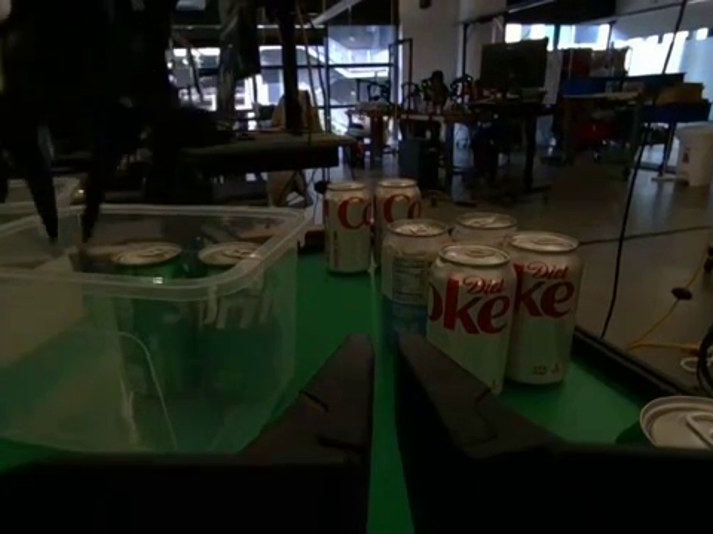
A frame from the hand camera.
> At what distance from the camera does the point at column 605, row 33 appear?
4792 mm
> At what distance from the camera does the point at column 104, row 420 appear?
286 mm
> Checking: how far is the point at column 230, row 318 from my camera right now?
276 mm
